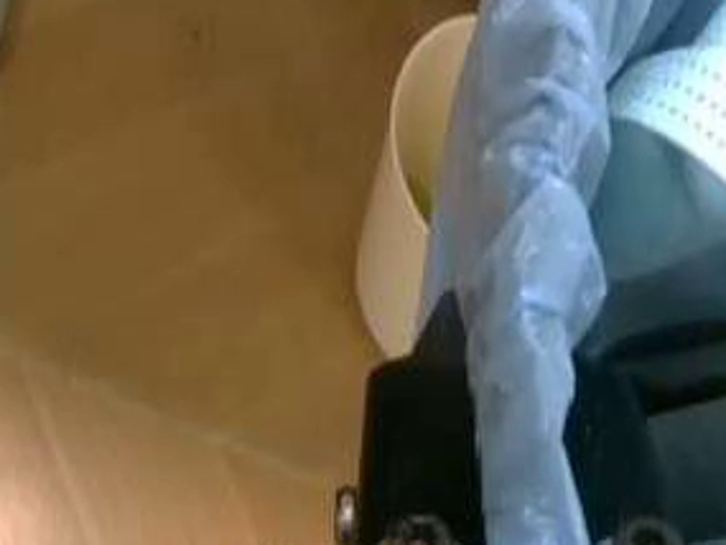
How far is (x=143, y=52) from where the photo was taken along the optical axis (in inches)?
39.66

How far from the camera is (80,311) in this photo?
0.899 meters

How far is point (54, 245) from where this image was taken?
2.996ft

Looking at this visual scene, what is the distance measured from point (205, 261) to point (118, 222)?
9.7cm

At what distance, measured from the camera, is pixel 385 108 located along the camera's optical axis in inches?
42.17

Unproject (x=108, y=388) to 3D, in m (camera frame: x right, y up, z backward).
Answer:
(-0.263, -0.092, -0.883)

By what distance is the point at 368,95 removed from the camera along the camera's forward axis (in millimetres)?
1071

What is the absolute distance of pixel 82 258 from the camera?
0.916 metres

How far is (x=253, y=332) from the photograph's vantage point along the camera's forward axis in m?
0.941

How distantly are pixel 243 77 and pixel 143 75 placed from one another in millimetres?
115

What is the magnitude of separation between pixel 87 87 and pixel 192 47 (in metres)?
0.127

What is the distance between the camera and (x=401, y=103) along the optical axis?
0.795 m

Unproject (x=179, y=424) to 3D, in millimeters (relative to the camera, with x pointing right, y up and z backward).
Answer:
(-191, -122, -890)

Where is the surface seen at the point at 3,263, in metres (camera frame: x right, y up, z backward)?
(-0.371, 0.005, -0.894)

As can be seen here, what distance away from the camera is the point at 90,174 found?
0.947 m
